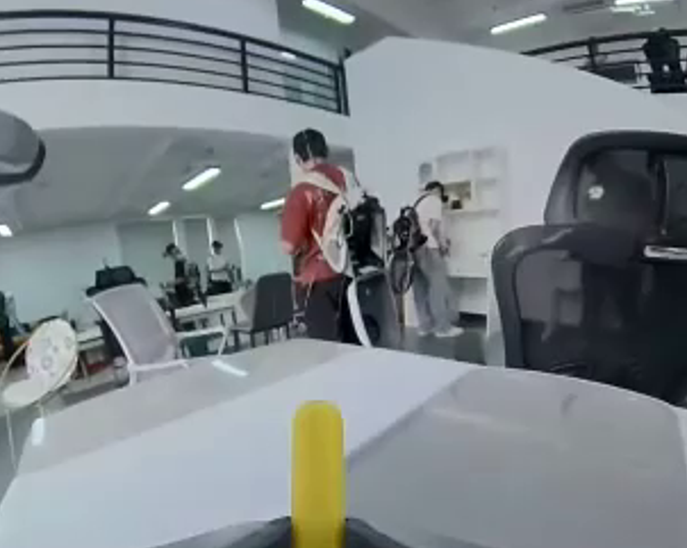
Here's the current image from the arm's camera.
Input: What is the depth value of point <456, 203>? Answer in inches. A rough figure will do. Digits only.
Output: 149
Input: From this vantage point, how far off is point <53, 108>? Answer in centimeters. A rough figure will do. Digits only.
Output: 245
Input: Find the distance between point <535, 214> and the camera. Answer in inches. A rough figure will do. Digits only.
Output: 128
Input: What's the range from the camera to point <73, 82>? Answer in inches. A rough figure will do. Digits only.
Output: 100
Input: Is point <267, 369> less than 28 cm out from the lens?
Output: nope
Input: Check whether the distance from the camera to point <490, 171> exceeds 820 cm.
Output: nope
